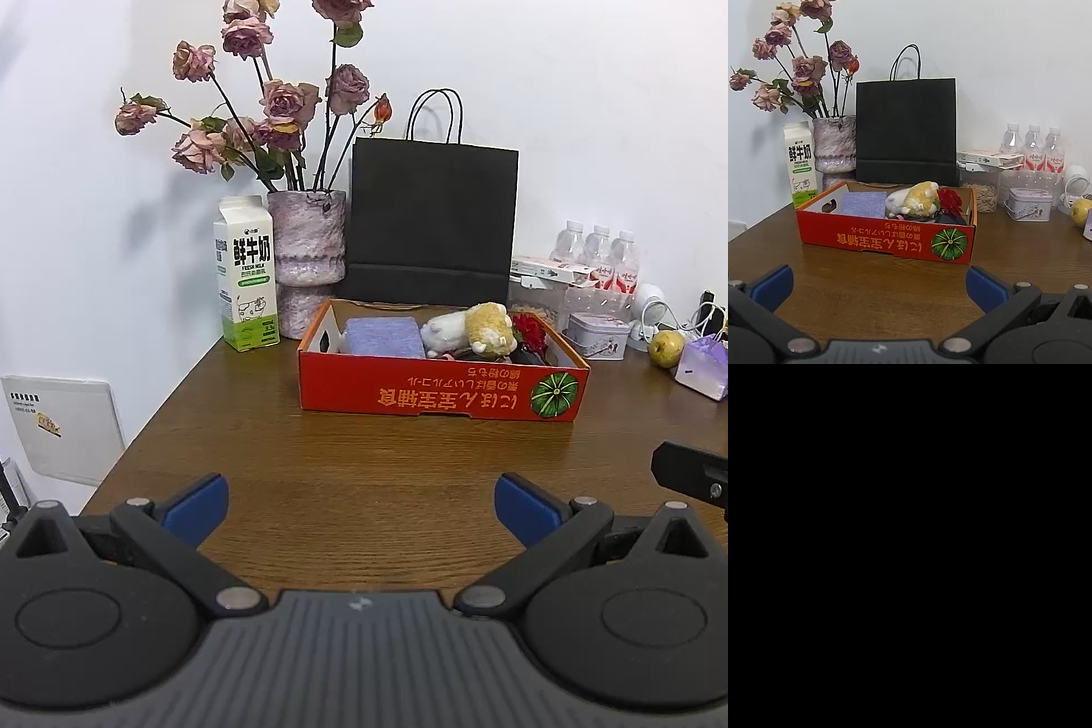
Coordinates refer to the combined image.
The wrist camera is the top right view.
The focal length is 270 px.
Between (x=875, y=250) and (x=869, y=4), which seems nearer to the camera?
(x=875, y=250)

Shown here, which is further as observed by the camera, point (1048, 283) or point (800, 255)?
point (800, 255)

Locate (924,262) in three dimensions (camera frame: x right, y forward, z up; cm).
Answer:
(2.7, 43.4, -13.4)

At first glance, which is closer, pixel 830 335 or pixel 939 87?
pixel 830 335

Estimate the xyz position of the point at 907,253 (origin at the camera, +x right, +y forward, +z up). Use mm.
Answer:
(-3, 441, -122)

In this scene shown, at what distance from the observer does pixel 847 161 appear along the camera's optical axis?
0.684 meters

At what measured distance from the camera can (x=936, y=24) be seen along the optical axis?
660mm

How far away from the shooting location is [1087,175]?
62.6 cm

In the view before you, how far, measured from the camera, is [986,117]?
2.308 ft

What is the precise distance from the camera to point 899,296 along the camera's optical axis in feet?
1.131

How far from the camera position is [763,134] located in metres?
0.832

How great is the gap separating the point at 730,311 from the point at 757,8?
1077 mm

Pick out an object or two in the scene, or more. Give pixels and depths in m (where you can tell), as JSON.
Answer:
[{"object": "black paper bag", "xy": [906, 133], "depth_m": 0.639}, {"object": "seed jar", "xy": [981, 190]}]

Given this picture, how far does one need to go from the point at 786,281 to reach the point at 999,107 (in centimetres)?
70.6

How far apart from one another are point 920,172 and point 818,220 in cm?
28.6

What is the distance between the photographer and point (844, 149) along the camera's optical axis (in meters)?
0.673

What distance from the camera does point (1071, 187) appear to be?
632mm

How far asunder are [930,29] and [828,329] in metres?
0.746
